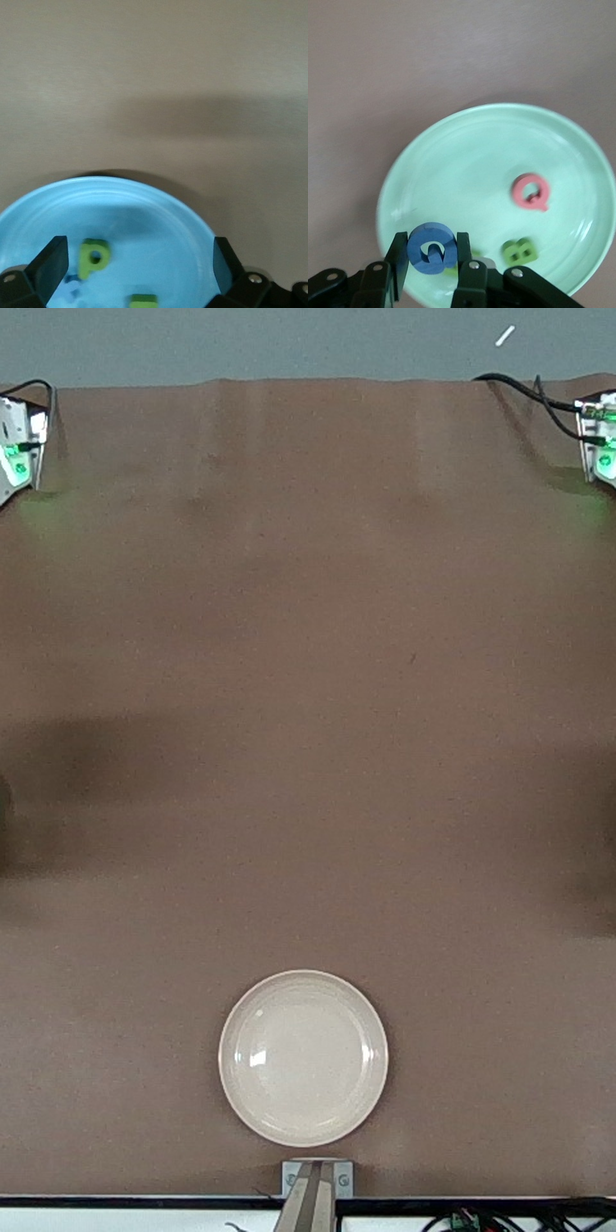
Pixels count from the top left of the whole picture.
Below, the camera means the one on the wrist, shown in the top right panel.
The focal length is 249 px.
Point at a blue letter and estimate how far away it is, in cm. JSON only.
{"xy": [431, 248], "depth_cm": 14.4}
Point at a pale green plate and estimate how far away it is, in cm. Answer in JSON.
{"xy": [453, 166], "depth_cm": 21.6}
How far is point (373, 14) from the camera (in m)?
0.189
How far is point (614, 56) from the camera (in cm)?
20.1
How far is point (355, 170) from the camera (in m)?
0.217
